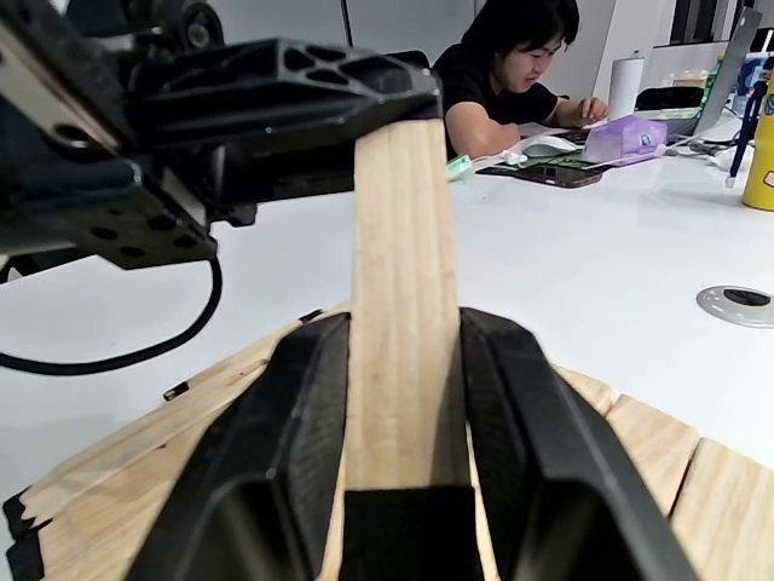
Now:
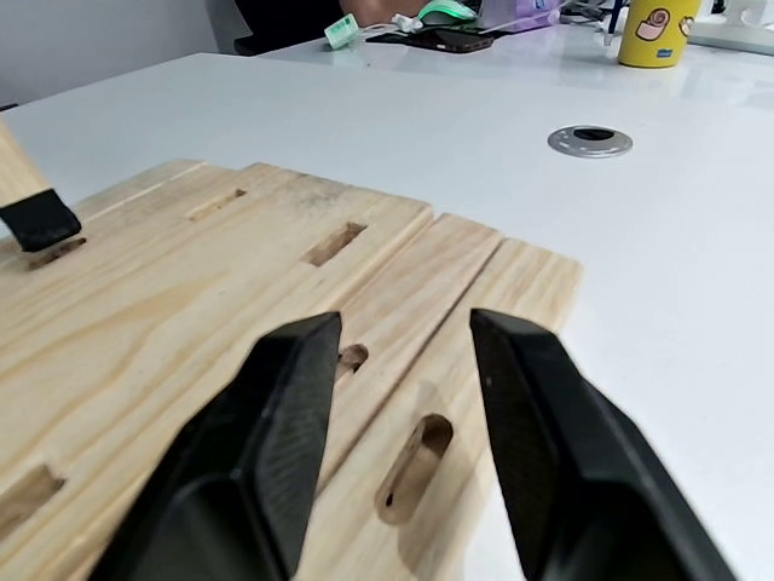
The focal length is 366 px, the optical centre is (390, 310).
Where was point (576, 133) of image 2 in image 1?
[726, 294]
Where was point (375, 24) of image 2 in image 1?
[481, 156]
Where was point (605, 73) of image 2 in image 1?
[727, 214]
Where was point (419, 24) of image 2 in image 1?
[523, 158]
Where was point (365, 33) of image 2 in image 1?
[474, 165]
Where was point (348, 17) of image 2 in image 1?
[464, 157]
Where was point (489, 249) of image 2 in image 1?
[688, 451]
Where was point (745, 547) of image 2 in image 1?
out of view
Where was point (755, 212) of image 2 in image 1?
out of view
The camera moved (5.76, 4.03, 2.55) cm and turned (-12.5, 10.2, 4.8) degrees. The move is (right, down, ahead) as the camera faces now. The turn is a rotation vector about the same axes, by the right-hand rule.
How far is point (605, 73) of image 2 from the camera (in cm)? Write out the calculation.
In image 1: (727, 214)
Lens distortion: small
With the camera's turn undone = (727, 214) rotated by (12.5, -10.2, -4.8) degrees = (633, 117)
Parallax in y = 117 - 73 = 44 px
Pixels from centre = 117 - 310 = -193 px
Depth = (focal length × move down - pixels from centre × move ahead) / parallax = (366 × 4.03 - (-193) × 2.55) / 44 = (1474.98 - (-492.15)) / 44 = 1967.13 / 44 = 44.7 cm
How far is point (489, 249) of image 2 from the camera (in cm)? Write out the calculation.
In image 1: (688, 451)
Lens distortion: small
With the camera's turn undone = (688, 451) rotated by (12.5, -10.2, -4.8) degrees = (588, 336)
Parallax in x = 588 - 489 = 99 px
Pixels from centre = 588 - 390 = 198 px
Depth = (focal length × move right - pixels from centre × move ahead) / parallax = (366 × 5.76 - 198 × 2.55) / 99 = (2108.16 - 504.9) / 99 = 1603.26 / 99 = 16.2 cm
